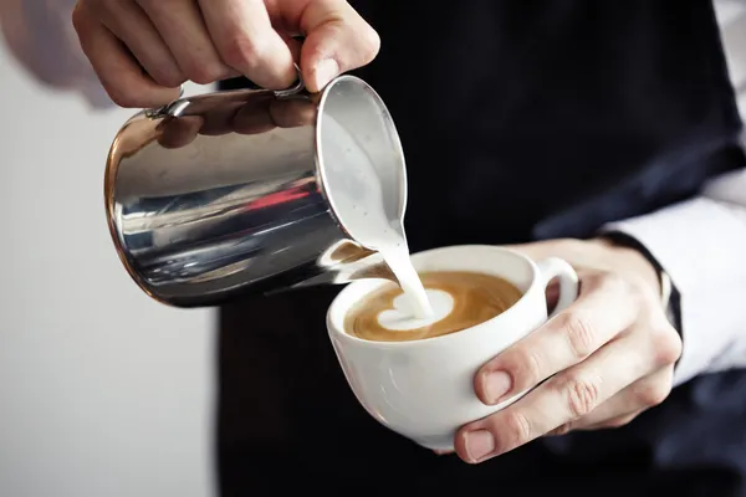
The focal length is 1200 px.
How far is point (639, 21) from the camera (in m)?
0.700
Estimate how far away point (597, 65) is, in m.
0.708
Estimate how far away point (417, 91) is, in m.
0.725
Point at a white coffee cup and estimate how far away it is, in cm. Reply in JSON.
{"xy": [446, 359], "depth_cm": 51.6}
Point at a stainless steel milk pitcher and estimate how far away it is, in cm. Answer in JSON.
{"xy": [256, 190], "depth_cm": 48.7}
